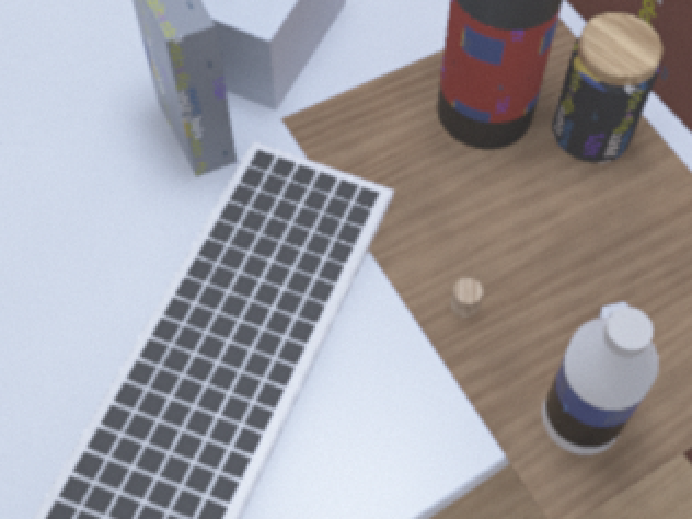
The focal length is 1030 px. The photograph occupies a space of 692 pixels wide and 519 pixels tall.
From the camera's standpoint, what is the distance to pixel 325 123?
0.920 metres

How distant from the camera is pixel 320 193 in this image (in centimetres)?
86.4

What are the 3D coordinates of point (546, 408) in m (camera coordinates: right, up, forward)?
(0.151, -0.112, 0.769)

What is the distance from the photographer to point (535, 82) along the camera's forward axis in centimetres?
84.4

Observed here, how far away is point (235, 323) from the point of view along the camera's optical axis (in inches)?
31.73

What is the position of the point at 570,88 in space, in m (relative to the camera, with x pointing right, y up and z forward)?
(0.186, 0.142, 0.843)

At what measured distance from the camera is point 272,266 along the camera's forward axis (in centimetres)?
83.0

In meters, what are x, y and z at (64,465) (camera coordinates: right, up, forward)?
(-0.197, -0.145, 0.756)

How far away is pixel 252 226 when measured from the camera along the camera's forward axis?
0.848 meters

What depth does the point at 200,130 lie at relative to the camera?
84.2cm

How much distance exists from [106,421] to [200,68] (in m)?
0.267

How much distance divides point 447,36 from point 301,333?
0.267 meters

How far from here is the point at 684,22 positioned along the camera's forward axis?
1191 mm

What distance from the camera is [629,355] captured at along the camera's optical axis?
649 millimetres
